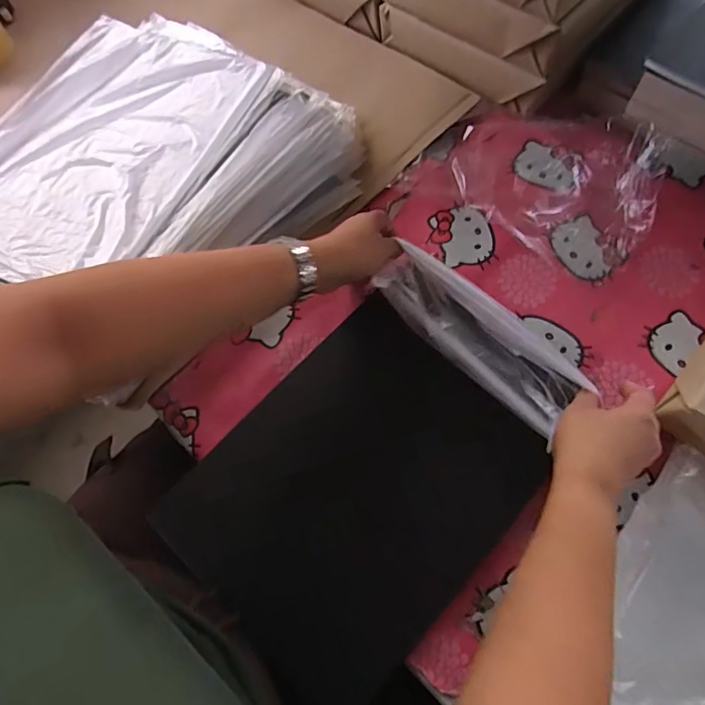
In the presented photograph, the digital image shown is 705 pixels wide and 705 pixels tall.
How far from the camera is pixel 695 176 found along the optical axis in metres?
0.587

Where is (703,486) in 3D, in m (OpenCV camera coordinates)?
(0.288, 0.110, 0.403)

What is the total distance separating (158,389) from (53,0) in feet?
2.438

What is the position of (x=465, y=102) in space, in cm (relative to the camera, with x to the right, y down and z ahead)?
(15.0, -33.1, 64.9)

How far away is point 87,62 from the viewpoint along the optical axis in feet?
2.065

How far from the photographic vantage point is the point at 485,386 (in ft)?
1.527

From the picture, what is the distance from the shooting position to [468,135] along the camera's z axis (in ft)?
2.053

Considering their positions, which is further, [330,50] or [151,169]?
[330,50]

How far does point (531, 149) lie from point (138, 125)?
1.589 feet

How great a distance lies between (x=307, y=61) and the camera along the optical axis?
770mm

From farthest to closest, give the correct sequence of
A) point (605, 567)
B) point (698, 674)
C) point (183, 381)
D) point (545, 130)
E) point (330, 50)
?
point (330, 50), point (545, 130), point (183, 381), point (698, 674), point (605, 567)

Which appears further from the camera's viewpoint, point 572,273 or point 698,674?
point 572,273

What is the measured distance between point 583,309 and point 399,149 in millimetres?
301

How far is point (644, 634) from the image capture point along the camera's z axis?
0.378 m

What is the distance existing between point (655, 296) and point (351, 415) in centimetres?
36.4

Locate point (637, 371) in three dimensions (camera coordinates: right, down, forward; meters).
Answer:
(0.289, 0.020, 0.497)

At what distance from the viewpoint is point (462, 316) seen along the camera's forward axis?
1.614 ft

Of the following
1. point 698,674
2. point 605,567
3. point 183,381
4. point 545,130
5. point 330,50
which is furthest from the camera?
point 330,50

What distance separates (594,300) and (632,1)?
421mm

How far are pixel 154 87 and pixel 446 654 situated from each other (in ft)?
2.292

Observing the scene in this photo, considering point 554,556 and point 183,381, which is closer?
point 554,556

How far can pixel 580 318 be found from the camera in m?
0.526

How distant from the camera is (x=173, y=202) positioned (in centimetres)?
52.7
